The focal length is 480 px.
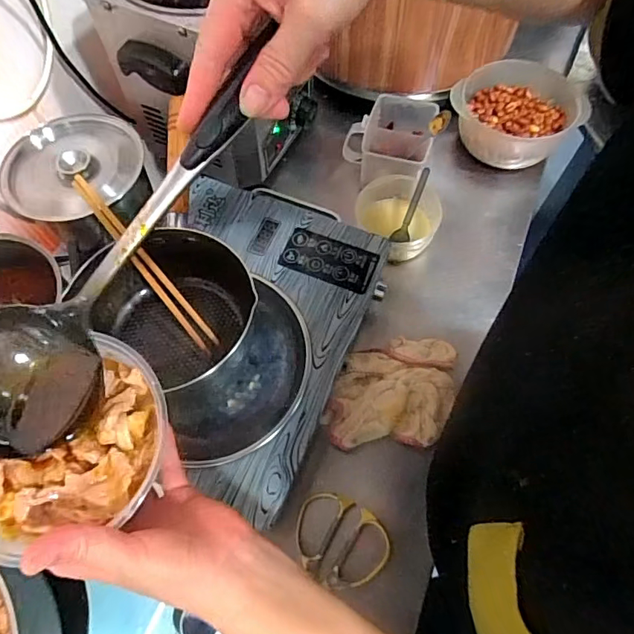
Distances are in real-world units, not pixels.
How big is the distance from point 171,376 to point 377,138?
17.25 inches

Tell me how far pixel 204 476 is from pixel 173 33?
17.87 inches

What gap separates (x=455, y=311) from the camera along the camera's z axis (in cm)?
62.2

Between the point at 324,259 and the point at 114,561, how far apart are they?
394 mm

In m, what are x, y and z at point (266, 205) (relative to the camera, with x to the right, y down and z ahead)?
(-0.066, -0.144, 0.613)

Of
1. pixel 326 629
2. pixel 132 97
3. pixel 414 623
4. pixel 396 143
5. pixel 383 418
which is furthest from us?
pixel 396 143

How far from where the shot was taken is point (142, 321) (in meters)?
0.537

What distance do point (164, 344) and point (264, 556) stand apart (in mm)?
292

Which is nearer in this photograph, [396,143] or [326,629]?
[326,629]

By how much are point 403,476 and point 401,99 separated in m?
0.528

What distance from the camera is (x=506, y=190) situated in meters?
0.711

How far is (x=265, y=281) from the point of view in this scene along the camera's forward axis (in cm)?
56.4

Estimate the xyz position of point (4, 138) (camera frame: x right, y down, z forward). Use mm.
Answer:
(-398, -227, 607)

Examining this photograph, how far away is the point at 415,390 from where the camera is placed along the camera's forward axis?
0.542 metres

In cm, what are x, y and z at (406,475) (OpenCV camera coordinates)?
(9.8, 17.3, 52.1)

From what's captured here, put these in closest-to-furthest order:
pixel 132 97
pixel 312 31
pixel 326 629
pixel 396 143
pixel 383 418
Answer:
pixel 312 31 → pixel 326 629 → pixel 383 418 → pixel 132 97 → pixel 396 143

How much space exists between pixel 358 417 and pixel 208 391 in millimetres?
168

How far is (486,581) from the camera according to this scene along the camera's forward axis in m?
0.270

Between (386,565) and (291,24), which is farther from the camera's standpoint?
(386,565)

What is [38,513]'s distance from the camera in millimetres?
296

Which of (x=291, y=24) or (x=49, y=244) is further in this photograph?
(x=49, y=244)

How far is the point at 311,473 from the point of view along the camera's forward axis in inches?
20.81

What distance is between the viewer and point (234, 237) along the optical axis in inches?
23.35
